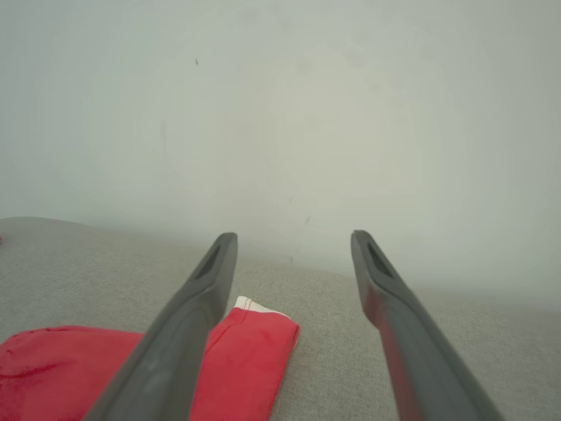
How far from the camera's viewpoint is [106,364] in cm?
21.8

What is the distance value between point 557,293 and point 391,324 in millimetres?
539

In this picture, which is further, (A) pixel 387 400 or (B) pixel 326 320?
(B) pixel 326 320

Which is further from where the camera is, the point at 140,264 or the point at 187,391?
the point at 140,264

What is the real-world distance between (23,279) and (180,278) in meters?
0.182

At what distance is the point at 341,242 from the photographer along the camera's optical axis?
1.589ft

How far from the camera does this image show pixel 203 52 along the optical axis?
0.428 meters

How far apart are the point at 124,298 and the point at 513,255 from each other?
53.2 cm

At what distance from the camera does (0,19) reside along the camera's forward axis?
20.13 inches

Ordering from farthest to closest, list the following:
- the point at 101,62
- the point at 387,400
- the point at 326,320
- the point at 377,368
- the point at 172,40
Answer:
the point at 101,62 > the point at 172,40 > the point at 326,320 > the point at 377,368 > the point at 387,400

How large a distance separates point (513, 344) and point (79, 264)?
0.517 m

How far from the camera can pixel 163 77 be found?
1.514 feet

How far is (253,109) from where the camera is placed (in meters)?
0.439

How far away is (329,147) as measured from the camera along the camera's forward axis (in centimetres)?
42.6

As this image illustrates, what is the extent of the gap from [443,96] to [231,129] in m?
0.310

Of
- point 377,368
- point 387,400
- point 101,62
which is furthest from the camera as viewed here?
point 101,62

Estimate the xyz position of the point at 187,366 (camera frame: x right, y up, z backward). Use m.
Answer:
(-0.022, -0.037, -0.069)

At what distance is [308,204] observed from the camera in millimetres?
475

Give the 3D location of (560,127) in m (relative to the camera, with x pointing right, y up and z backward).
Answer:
(0.357, 0.106, -0.327)

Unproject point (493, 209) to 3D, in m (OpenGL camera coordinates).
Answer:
(0.310, 0.001, -0.389)

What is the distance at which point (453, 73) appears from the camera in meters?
0.343

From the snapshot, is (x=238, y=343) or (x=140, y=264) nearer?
(x=238, y=343)

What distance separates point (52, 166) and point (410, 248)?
71.6 cm
